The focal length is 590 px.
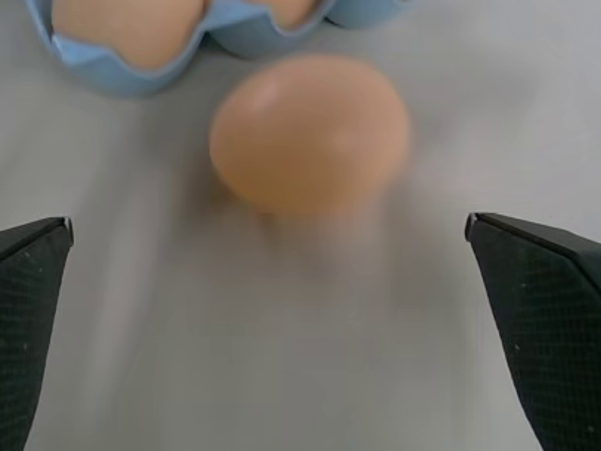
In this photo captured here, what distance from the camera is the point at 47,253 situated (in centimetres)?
8.9

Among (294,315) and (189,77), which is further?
(189,77)

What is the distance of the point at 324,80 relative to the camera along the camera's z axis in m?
0.133

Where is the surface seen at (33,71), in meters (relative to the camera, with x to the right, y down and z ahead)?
(-0.086, -0.049, 0.176)

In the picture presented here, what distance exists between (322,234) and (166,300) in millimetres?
42

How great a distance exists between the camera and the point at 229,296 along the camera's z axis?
13.4cm

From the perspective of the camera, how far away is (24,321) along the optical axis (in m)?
0.078

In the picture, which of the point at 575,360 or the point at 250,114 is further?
the point at 250,114

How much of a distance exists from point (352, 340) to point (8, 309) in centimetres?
7.7

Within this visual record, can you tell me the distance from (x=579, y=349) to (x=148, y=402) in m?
0.079

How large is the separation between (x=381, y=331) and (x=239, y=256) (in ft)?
0.122

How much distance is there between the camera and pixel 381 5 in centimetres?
19.1

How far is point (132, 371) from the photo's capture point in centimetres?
12.0

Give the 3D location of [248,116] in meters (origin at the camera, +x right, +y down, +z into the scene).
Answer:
(-0.012, -0.025, 0.131)

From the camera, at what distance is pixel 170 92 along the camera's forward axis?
0.593 ft

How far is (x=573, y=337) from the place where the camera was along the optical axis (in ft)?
0.251

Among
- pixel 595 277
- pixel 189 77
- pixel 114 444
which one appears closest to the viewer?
pixel 595 277

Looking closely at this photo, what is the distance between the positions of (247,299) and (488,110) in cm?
10.3

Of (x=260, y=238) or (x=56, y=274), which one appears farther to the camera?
(x=260, y=238)

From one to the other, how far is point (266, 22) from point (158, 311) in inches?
3.46

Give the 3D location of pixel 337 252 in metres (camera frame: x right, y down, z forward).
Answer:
(0.009, 0.006, 0.145)

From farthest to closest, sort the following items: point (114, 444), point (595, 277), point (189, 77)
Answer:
point (189, 77)
point (114, 444)
point (595, 277)

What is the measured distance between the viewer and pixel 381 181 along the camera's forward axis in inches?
5.34
